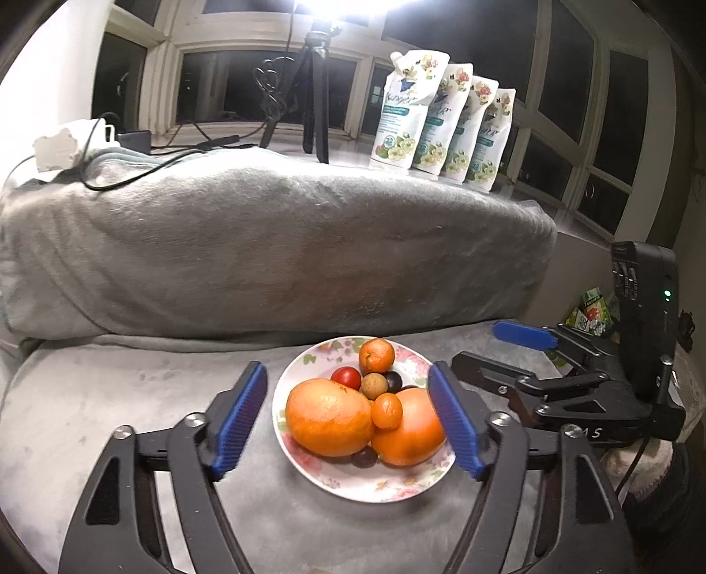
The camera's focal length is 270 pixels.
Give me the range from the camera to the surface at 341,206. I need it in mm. About 233 mm.
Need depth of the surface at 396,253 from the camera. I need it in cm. 28.2 cm from the camera.
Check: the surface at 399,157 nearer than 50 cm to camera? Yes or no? Yes.
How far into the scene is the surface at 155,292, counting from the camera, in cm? It's about 21.8 cm away.
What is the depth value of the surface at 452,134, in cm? I'd say 37.7 cm.
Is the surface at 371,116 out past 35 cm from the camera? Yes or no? Yes.
